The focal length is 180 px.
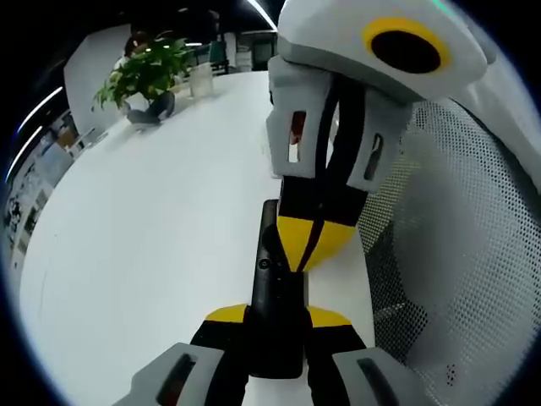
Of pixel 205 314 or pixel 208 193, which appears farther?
pixel 208 193

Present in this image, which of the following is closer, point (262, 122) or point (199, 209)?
point (199, 209)

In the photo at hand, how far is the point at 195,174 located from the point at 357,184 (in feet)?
0.70

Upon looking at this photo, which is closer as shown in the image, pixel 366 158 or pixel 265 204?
pixel 366 158

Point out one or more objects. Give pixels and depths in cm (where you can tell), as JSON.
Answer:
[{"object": "potted plant", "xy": [150, 74]}, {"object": "white table", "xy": [152, 228], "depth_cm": 17.2}]

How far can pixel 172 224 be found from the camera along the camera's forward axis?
0.18m

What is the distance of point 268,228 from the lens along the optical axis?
0.16m

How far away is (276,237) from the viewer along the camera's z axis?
156 millimetres

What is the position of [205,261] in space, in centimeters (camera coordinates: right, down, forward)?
(-6.8, 4.1, 15.2)

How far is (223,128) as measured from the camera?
320mm

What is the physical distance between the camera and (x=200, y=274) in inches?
5.66

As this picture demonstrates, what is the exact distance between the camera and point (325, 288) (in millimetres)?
137

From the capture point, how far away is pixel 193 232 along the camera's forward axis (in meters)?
0.17

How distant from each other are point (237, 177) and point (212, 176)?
0.04m

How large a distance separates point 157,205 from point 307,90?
0.710 ft

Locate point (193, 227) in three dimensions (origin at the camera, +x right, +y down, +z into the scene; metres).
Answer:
(-0.092, 0.010, 0.175)

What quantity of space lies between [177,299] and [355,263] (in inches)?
6.47

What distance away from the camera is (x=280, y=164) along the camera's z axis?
3.88 inches
